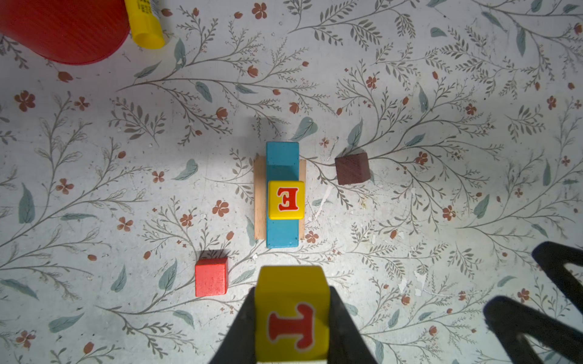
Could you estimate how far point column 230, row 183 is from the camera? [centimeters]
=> 21.9 centimeters
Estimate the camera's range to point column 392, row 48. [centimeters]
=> 24.2 centimeters
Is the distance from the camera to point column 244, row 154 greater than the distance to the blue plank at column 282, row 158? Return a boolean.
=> True
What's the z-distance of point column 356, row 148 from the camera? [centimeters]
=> 24.0 centimeters
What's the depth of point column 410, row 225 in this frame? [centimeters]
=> 25.3 centimeters
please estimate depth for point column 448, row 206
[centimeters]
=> 26.1 centimeters
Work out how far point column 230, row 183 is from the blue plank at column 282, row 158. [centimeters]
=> 7.1 centimeters
